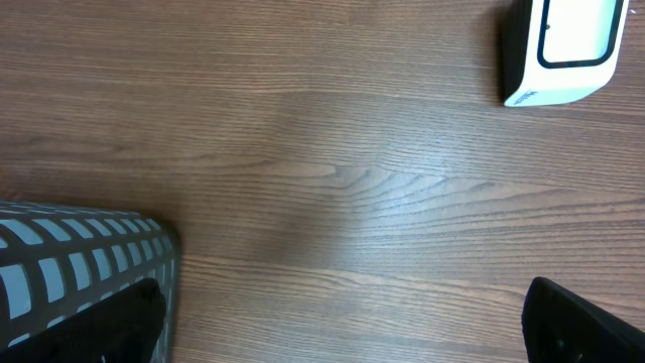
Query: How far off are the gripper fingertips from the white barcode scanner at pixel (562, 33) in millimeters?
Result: about 360 mm
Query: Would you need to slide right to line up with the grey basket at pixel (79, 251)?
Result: no
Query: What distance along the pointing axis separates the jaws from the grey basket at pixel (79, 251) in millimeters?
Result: about 94 mm
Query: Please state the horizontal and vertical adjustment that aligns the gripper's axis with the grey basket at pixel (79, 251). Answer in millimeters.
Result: left: 154 mm, down: 57 mm
